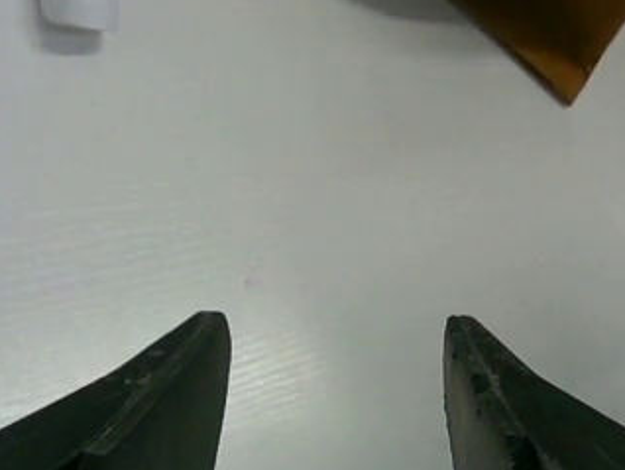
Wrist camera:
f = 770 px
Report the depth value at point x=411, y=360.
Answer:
405 millimeters.
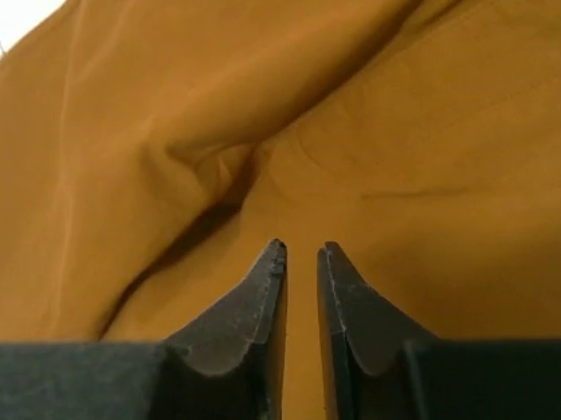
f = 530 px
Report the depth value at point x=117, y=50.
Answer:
302 millimeters.
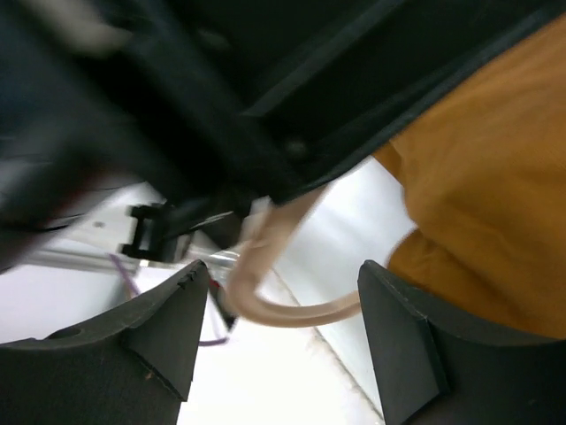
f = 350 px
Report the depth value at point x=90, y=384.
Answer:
60 millimeters.
